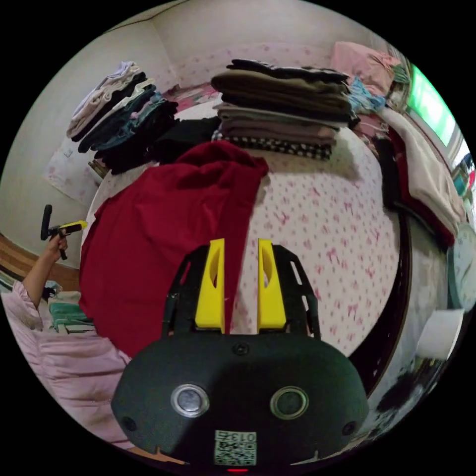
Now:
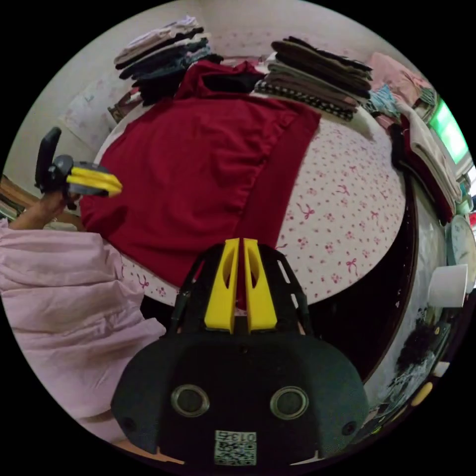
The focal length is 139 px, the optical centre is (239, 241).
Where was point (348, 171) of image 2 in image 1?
[323, 263]
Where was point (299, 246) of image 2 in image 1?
hidden
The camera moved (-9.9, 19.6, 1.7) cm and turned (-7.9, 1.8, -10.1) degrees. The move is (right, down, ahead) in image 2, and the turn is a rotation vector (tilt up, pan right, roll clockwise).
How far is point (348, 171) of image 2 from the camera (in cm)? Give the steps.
Match in image 1: (323, 263)
Lens distortion: too large to triangulate
Estimated depth: about 23.7 cm
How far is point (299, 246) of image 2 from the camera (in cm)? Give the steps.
Match in image 1: hidden, so can't triangulate
Estimated depth: about 21.3 cm
